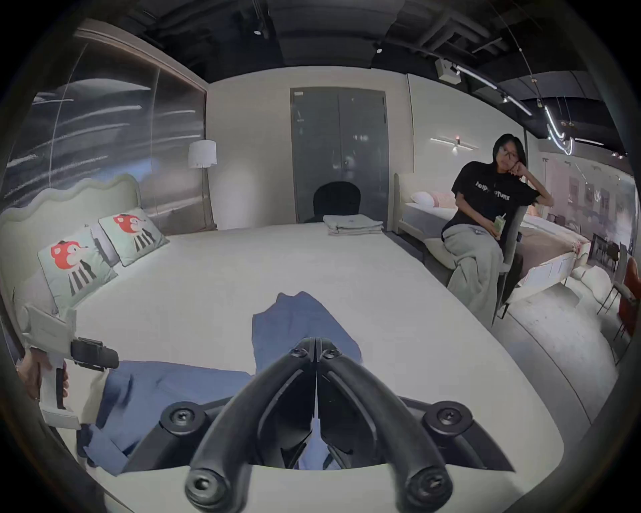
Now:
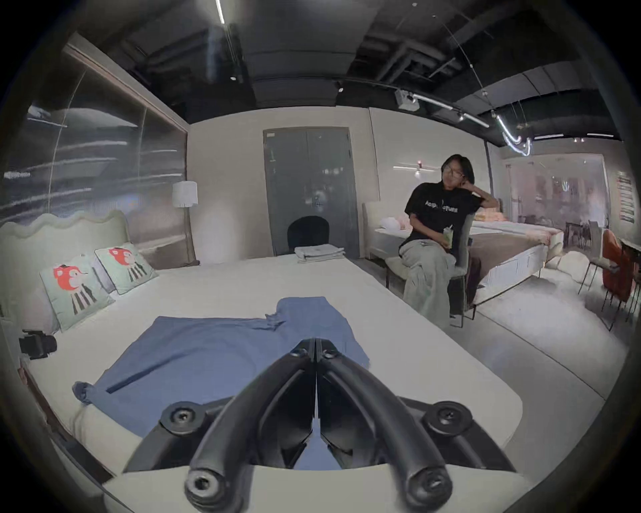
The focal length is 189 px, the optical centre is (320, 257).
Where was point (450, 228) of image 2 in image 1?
[502, 218]
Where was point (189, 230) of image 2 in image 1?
[206, 191]
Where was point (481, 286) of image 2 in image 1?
[518, 285]
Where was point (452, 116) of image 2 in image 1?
[495, 96]
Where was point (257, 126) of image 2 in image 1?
[284, 84]
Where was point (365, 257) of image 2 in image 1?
[392, 230]
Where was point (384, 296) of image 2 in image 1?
[442, 295]
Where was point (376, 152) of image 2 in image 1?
[413, 120]
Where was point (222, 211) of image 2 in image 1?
[243, 173]
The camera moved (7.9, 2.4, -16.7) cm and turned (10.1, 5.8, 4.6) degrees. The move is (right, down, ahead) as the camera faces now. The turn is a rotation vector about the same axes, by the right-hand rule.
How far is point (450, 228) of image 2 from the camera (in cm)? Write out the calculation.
Same point in image 1: (502, 218)
Lens distortion: too large to triangulate
Estimated depth ≈ 95.9 cm
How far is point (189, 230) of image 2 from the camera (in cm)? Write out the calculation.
Same point in image 1: (206, 191)
Lens distortion: too large to triangulate
Estimated depth ≈ 261.9 cm
